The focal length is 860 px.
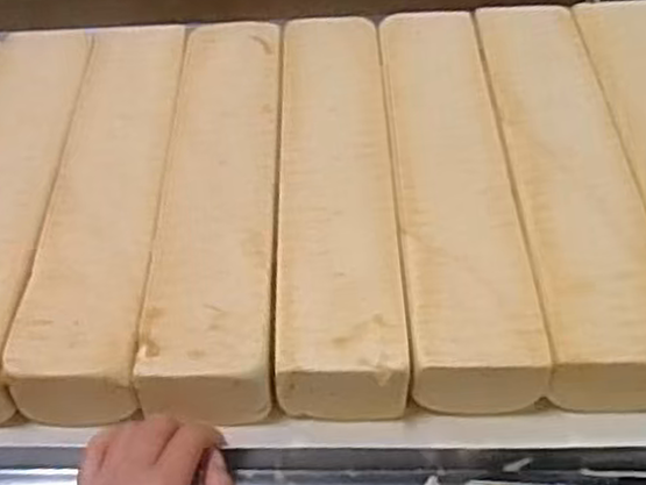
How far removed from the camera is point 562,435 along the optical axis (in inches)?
19.92

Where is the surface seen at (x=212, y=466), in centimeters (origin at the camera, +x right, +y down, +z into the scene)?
(-6.0, 12.1, 45.6)

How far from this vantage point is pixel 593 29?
715 millimetres

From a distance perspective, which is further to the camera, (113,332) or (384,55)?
(384,55)

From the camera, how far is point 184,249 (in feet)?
1.789

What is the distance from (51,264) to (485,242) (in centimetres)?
27.5

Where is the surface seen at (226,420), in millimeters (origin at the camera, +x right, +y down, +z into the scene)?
(-57, 106, 503)

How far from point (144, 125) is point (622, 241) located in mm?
339

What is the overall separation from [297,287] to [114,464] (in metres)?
0.153

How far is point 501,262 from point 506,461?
0.121 metres

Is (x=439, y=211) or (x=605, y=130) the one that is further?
(x=605, y=130)

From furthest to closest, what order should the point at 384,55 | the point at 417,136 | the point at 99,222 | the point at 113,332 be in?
the point at 384,55 → the point at 417,136 → the point at 99,222 → the point at 113,332

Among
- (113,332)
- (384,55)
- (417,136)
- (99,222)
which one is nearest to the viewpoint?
(113,332)

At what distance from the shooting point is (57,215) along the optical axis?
1.856ft

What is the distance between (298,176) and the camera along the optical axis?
591mm

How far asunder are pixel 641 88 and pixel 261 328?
1.157 feet

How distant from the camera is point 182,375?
0.484 metres

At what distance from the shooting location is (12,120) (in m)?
0.643

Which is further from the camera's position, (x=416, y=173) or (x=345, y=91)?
(x=345, y=91)

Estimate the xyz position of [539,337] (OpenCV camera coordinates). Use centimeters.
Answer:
(12.3, 5.5, 49.8)

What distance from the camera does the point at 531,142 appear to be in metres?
0.617

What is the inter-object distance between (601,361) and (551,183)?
0.450 feet

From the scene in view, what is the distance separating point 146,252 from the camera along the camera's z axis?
54.4cm
